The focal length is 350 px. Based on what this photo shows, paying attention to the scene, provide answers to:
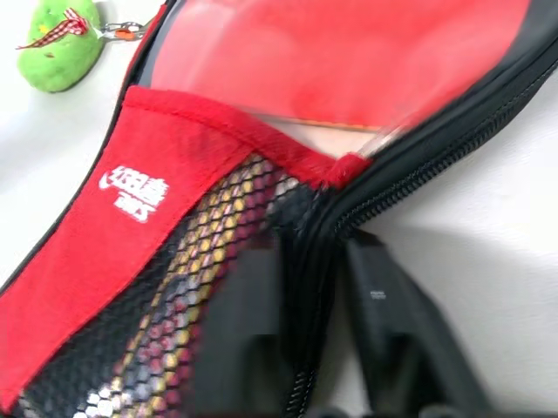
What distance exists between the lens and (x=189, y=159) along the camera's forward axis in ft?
0.35

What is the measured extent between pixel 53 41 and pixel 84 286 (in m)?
0.19

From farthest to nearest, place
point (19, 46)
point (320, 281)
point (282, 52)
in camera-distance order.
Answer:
point (19, 46) > point (282, 52) > point (320, 281)

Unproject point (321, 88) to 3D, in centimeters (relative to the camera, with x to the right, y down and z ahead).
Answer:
(1.6, -3.9, 11.3)

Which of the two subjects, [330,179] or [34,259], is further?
[34,259]

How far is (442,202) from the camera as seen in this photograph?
0.10 meters

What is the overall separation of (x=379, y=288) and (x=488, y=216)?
5.0 cm

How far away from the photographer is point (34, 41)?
0.23 m

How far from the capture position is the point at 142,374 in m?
0.09

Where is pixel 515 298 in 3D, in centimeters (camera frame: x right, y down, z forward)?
(6.3, 2.4, 8.9)

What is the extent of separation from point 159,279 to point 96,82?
0.557 ft

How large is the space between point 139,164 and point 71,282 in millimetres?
46

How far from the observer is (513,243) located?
9.3cm

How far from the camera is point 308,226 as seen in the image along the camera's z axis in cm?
8.9

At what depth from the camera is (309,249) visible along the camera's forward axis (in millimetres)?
86

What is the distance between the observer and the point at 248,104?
119mm

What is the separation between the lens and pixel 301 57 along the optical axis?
0.385ft

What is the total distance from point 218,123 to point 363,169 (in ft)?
0.16

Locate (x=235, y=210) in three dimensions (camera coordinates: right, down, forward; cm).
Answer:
(-1.1, 0.1, 9.7)

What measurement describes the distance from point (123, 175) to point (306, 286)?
2.94 inches

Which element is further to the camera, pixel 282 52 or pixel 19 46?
pixel 19 46

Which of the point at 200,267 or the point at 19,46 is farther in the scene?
the point at 19,46

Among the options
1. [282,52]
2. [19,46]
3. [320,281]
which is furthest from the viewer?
[19,46]
